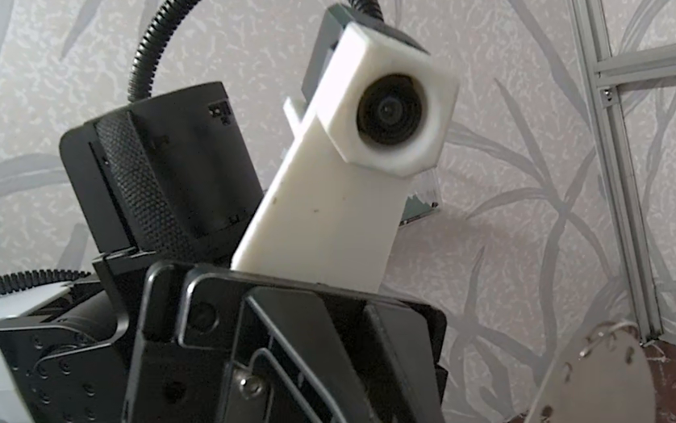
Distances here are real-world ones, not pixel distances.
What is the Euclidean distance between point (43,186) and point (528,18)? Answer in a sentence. The actual distance between point (43,186) and point (528,18) is close to 643 mm.
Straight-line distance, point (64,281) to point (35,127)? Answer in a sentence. The real-world distance between point (64,281) and point (35,127) is approximately 448 mm.
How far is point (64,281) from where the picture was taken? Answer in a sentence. Point (64,281) sits 303 mm from the camera.
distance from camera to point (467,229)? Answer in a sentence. The camera is separated from point (467,229) by 781 mm.
